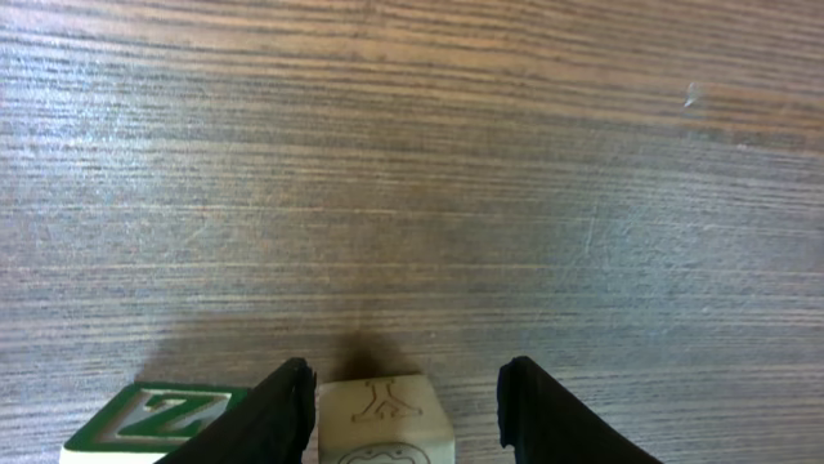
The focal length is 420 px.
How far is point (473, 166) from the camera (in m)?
0.12
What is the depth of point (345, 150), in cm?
11.4
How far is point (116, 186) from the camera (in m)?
0.10
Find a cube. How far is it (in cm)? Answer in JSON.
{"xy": [384, 425], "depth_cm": 9.5}
